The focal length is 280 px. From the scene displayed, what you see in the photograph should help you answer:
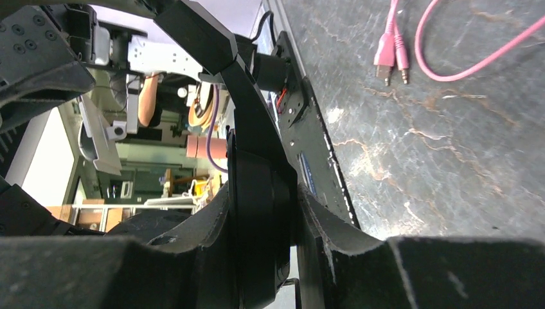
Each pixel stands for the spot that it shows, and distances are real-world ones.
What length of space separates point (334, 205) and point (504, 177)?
19.4 cm

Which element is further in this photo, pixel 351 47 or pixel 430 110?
pixel 351 47

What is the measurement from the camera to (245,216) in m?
0.105

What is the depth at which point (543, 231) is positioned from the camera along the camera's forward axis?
163 mm

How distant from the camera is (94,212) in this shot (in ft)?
11.247

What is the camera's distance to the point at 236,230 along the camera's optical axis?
4.11 inches

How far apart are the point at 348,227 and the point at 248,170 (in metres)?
0.045

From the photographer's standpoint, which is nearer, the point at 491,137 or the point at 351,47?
the point at 491,137

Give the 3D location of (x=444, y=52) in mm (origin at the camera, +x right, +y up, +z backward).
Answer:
(144, 85, -229)

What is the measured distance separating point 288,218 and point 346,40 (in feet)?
1.007

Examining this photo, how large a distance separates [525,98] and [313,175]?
0.261 metres

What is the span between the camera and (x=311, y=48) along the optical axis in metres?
0.441

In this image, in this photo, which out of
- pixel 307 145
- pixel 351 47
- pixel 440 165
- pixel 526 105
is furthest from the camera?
pixel 307 145

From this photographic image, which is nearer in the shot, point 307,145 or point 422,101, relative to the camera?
point 422,101

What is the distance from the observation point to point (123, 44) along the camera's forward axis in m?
0.522

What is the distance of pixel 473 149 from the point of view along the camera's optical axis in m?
0.201

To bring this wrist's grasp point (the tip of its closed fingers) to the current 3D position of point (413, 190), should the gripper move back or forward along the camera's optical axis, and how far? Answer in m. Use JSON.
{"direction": "forward", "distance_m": 0.097}

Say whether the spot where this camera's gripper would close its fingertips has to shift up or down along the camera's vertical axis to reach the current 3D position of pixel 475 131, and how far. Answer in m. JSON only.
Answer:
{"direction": "up", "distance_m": 0.034}

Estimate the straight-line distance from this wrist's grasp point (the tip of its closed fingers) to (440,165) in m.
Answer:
0.159

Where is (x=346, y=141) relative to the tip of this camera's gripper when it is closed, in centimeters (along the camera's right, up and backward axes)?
(9.4, 3.4, -19.3)

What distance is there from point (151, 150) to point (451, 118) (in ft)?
16.989

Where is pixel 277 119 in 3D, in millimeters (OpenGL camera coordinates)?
(13, 71, -550)

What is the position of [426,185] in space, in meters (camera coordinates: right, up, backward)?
(0.133, -0.026, -0.236)

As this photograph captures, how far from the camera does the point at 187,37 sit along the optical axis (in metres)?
0.103

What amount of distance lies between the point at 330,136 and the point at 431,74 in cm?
16.0

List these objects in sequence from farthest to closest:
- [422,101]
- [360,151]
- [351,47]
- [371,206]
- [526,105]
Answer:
[351,47]
[360,151]
[371,206]
[422,101]
[526,105]

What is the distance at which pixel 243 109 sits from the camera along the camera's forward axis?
113 millimetres
